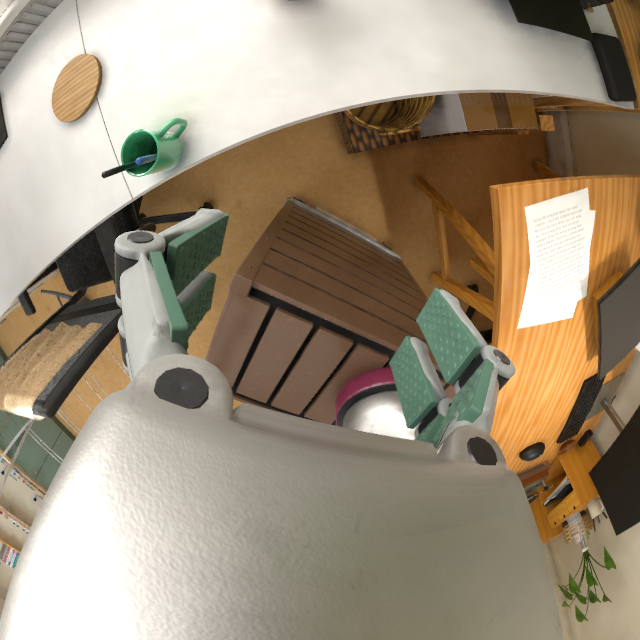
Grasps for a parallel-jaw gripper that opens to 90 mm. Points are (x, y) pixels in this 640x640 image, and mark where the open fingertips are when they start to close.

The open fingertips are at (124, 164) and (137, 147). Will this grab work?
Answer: No

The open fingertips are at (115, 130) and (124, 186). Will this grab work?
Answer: Yes

